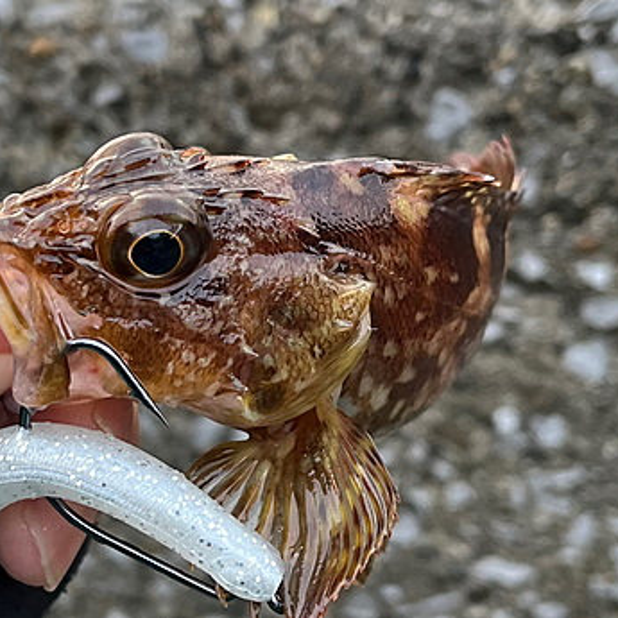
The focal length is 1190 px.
How long do you think the fish hook at <95, 529> is? About 4.2 cm, I think.
For the log: distance between the fish hook at <95, 529> and the white soft plastic lure at <72, 480>? They're about 1.5 cm apart.
Depth of the white soft plastic lure at <72, 480> from the viewer? It's 16.5 cm away.
distance from camera to the fish hook at <95, 529>? It's roughly 17.7 cm from the lens.
